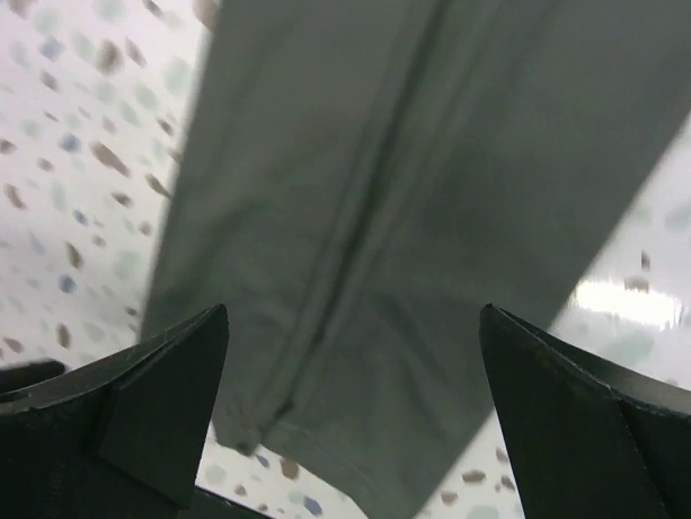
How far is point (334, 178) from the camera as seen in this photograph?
24.0 centimetres

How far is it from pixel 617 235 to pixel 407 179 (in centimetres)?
10.2

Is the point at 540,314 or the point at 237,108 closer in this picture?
the point at 540,314

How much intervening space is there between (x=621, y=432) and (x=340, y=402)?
8.62 inches

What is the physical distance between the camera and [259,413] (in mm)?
298

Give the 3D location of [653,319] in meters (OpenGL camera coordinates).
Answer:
(0.145, -0.028, -0.203)

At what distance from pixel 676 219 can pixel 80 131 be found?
1.115 feet

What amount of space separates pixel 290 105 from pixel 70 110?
0.16 m

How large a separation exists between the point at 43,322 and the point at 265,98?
0.26 metres

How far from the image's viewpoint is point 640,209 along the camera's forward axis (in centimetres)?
19.4

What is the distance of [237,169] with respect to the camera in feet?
0.85

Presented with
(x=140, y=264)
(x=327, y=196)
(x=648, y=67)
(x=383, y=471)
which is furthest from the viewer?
(x=140, y=264)

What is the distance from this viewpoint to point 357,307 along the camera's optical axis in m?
0.25

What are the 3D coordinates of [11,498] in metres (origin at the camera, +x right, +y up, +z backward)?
(-0.046, -0.033, -0.061)

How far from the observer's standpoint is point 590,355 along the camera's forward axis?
0.10 meters

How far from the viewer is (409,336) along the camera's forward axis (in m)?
0.25

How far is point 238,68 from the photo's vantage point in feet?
0.79

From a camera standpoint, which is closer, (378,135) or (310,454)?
(378,135)

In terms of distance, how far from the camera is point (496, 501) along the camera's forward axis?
25.5 centimetres

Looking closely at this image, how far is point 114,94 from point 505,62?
22.7 cm

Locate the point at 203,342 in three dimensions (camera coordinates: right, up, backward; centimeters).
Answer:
(-4.0, -2.3, -12.6)

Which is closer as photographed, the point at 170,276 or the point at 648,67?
the point at 648,67

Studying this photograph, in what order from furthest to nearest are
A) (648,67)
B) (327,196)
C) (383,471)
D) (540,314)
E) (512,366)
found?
(383,471)
(327,196)
(540,314)
(648,67)
(512,366)
